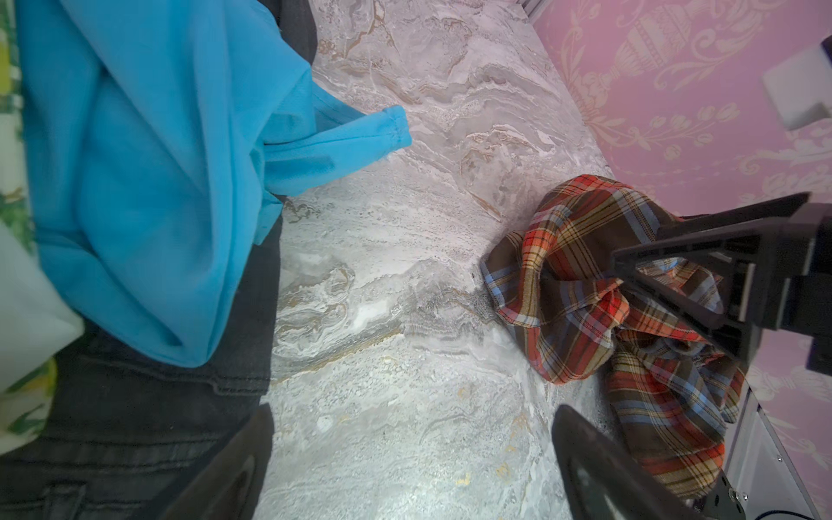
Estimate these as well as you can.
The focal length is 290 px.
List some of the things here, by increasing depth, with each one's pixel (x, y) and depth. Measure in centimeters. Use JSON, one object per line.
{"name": "blue cloth", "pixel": [160, 135], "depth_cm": 10.4}
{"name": "black jeans", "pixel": [122, 423], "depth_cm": 13.0}

